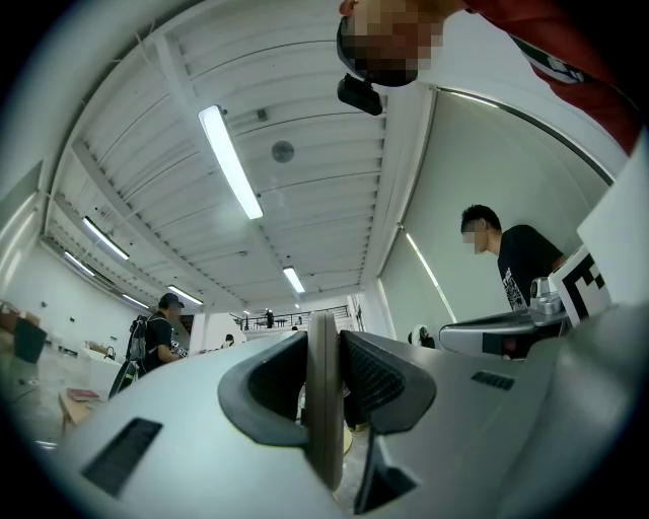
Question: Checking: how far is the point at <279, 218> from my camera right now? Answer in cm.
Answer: about 244 cm

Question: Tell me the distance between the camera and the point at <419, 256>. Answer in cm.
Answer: about 220 cm

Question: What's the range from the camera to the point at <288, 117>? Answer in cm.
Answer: about 129 cm

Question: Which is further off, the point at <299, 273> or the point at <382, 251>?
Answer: the point at <299, 273>

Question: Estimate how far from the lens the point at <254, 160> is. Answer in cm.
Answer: about 162 cm

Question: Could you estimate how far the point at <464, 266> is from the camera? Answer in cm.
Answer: about 134 cm

